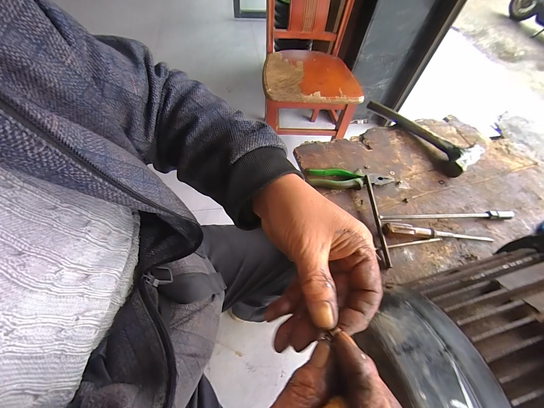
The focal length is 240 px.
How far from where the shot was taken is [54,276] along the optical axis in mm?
175

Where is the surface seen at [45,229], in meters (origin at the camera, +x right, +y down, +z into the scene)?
(-0.163, 0.018, 0.171)

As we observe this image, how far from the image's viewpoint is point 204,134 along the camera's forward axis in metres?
0.27

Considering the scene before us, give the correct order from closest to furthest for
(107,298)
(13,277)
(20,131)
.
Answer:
1. (20,131)
2. (13,277)
3. (107,298)

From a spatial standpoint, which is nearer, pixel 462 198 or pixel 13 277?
pixel 13 277

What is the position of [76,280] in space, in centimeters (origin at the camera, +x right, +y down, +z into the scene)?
(-15.7, 6.1, 19.1)

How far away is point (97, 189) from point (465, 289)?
361 mm

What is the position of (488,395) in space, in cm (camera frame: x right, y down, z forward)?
(17.2, 15.2, 19.0)

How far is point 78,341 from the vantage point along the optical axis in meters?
0.18

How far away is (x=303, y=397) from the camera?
0.480 ft

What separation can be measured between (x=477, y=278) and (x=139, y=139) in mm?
424

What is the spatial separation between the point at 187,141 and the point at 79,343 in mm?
203

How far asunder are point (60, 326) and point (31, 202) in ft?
0.30

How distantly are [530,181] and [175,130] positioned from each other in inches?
30.89

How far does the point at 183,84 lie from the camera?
290 mm

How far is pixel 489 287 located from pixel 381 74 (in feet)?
4.46

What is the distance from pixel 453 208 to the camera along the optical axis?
0.52 metres

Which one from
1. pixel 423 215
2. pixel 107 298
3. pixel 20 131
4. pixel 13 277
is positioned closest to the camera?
pixel 20 131

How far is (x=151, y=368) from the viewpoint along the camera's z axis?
20.4cm

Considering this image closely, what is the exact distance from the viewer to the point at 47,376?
0.17m

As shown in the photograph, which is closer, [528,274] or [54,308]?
[54,308]

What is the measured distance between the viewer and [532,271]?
0.27 meters
